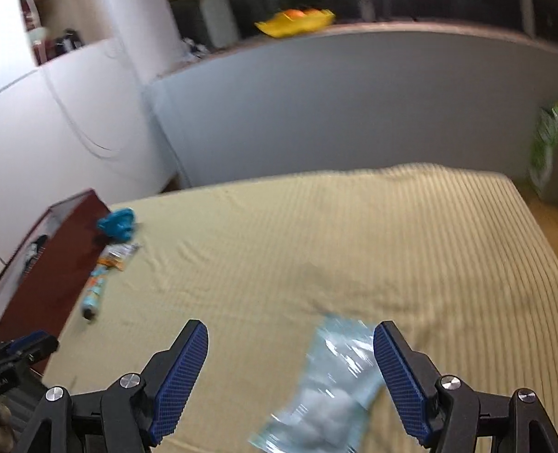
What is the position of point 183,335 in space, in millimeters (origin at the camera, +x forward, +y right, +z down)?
(97, -36, 40)

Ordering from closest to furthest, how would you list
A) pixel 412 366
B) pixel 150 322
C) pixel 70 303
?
pixel 412 366 < pixel 150 322 < pixel 70 303

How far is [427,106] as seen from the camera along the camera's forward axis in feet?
1.99

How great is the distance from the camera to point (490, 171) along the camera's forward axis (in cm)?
65.5

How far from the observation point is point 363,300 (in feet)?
0.81

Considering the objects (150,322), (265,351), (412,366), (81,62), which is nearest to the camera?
(412,366)

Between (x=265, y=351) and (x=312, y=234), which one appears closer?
(x=265, y=351)

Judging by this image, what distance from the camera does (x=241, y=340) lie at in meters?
0.25

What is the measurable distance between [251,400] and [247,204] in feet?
0.91

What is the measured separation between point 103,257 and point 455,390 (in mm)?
480

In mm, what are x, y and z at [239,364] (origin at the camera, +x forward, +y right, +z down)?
(230, -36, 122)

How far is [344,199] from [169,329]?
26.6cm

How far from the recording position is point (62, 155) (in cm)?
50.3

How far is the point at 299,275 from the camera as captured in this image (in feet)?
0.95

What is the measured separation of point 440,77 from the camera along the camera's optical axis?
54.5cm

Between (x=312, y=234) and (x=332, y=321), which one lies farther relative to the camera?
(x=312, y=234)

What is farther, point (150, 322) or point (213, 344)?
point (150, 322)

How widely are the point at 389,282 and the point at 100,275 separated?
1.357 feet

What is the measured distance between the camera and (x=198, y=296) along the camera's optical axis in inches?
12.00

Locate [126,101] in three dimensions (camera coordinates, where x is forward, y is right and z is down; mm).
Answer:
(684, -440, -368)

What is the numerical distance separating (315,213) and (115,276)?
0.31 meters

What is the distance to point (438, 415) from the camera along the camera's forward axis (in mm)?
57

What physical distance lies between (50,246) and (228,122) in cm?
58.8
